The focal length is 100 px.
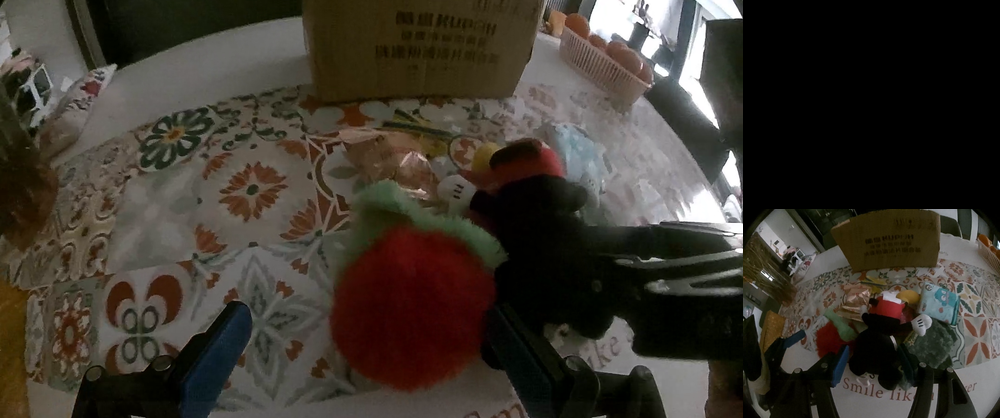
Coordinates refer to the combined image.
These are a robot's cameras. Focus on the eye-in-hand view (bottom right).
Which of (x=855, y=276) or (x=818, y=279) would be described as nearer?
(x=855, y=276)

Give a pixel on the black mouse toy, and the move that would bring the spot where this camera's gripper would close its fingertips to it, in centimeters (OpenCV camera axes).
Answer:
[876, 350], offset (0.3, -0.1, -2.0)

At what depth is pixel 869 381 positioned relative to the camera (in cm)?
14.9

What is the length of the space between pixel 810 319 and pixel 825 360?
9.21 inches

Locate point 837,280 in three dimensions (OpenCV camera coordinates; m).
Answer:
(-0.113, -0.123, 0.282)

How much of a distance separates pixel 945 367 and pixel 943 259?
28.7cm

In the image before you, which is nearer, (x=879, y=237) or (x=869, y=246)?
(x=879, y=237)

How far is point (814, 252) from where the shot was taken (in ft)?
3.959

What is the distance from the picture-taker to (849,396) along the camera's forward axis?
5.75 inches

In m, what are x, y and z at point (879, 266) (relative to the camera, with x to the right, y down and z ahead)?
(0.018, -0.138, 0.233)

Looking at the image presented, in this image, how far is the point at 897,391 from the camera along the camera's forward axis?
0.425 feet

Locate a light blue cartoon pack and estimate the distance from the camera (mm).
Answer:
(938, 303), 122 mm

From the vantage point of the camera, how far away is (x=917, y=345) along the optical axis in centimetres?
12.0

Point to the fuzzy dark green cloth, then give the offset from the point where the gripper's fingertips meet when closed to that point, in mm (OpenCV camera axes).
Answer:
[931,347], offset (78, 1, -15)

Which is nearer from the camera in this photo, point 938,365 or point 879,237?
point 938,365

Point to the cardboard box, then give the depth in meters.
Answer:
(887, 239), 0.152 meters

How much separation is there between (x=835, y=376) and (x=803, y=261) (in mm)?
669

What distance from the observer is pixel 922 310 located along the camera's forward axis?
0.130 m

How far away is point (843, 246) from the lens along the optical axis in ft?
0.581

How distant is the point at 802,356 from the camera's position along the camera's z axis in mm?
216

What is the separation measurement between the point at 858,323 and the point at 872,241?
6.92 inches
